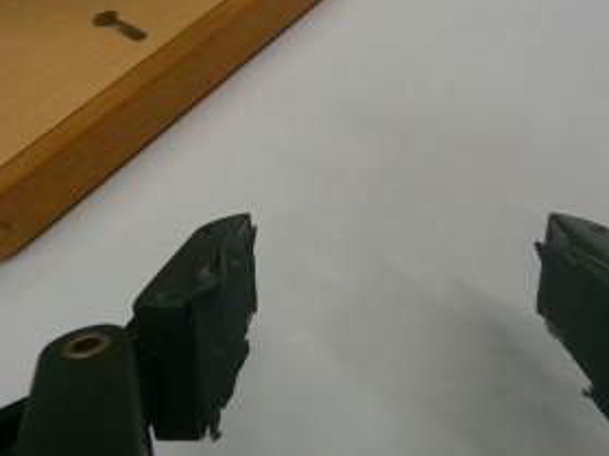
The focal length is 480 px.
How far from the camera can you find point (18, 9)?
19.6cm

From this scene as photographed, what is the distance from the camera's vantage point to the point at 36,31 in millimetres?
186

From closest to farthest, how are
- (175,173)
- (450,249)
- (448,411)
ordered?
1. (448,411)
2. (450,249)
3. (175,173)

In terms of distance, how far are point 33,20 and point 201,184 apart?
3.88 inches

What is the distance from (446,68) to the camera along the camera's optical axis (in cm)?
16.8

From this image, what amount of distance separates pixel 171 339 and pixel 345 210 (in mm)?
85

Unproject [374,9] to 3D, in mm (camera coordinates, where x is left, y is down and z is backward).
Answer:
(-29, -90, -192)

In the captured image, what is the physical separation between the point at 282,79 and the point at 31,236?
0.099 meters

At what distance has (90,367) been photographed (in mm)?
64

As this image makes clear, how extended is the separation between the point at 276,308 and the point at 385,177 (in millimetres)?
53

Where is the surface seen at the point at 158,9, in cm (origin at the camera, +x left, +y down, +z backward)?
(5.3, -8.0, -18.0)

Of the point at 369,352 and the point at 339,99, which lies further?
the point at 339,99

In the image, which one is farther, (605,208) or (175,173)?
(175,173)

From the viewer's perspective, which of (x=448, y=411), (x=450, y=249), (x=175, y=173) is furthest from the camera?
(x=175, y=173)

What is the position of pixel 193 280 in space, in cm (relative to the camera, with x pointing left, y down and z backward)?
(1.6, 0.8, -7.4)

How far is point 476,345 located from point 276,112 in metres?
0.105

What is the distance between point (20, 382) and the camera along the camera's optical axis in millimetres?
137

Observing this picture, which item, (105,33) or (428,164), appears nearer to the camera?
(428,164)

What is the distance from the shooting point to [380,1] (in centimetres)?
19.5

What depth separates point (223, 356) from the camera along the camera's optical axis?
0.079m

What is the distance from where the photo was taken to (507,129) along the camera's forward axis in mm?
149

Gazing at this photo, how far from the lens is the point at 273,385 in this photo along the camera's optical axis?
0.403 ft
